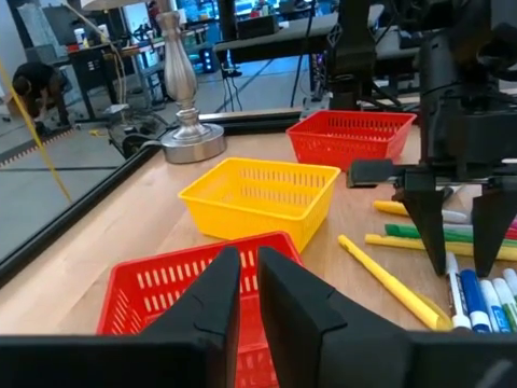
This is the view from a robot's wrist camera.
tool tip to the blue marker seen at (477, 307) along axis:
119 mm
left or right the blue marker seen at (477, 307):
right
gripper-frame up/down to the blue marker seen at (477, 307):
110 mm down
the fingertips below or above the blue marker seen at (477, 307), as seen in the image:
above
